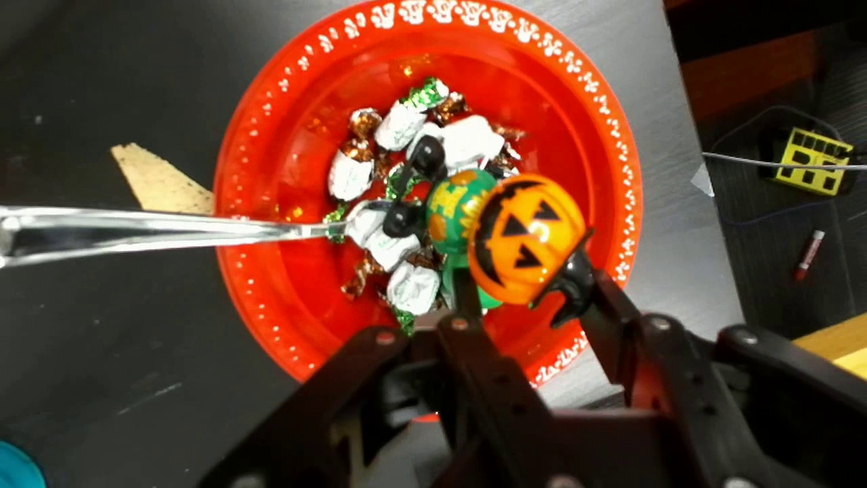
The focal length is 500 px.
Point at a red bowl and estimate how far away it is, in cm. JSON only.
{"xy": [250, 169], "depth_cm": 18.5}
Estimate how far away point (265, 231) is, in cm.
18.6
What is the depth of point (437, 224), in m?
0.17
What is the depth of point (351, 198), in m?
0.23
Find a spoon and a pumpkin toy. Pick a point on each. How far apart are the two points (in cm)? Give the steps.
Spoon: pixel (168, 234), depth ≈ 16.1 cm
Pumpkin toy: pixel (525, 237), depth ≈ 14.4 cm
Gap across the image ≈ 11.3 cm
Depth gap = 16.1 − 14.4 = 1.7 cm
Straight-line distance = √(gap across the image² + depth gap²) = √(11.3² + 1.7²) = 11.4 cm
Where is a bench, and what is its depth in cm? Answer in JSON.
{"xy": [101, 352], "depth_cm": 23.6}
